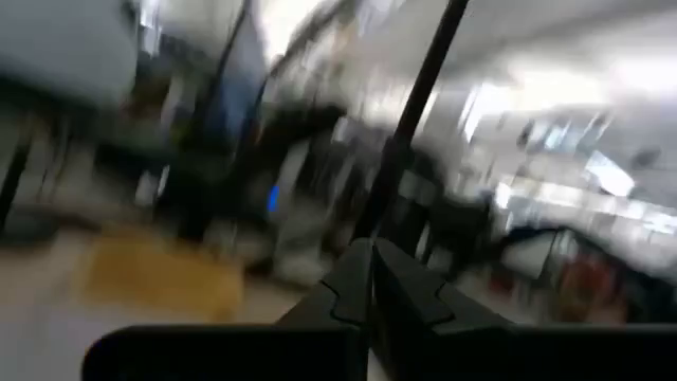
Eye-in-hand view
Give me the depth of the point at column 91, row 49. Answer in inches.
19.2 inches
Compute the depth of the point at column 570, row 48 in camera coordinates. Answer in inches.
108.6 inches
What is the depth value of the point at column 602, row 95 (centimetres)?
284.2 centimetres
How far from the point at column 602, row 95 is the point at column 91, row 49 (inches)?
138.7 inches
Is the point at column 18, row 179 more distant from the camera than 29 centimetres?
Yes
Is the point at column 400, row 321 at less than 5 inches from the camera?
Yes
